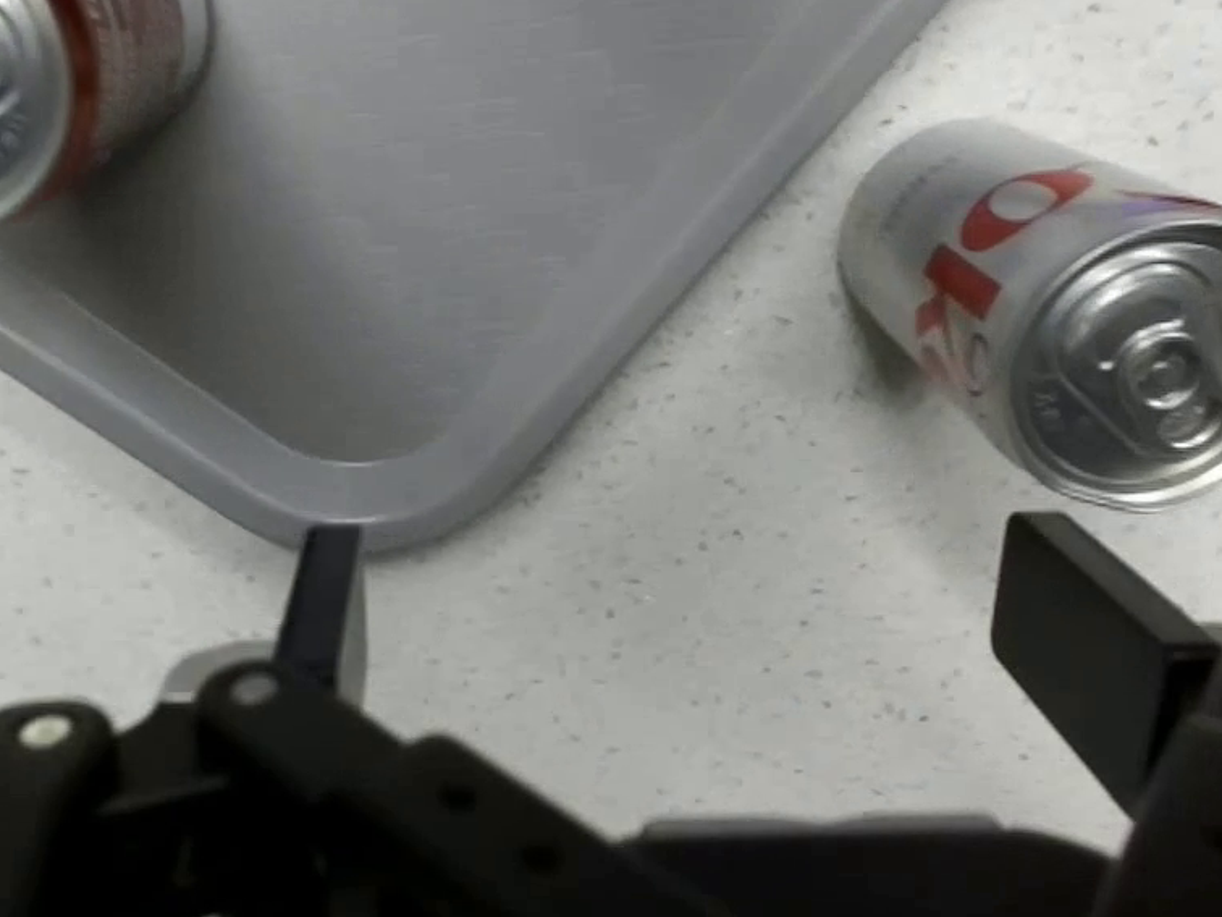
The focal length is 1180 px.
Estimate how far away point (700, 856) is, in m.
0.091
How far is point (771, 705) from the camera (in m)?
0.361
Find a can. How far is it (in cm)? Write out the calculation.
Location: (967, 253)
Endpoints: (1017, 464), (1129, 172)
Size in the image = √((1129 − 1017)² + (464 − 172)²) = 313 px
Actual size ≈ 5.6 cm
Depth = focal length × actual size / size in the image = 1180 × 5.6 / 313 = 21.1 cm
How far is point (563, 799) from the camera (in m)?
0.376
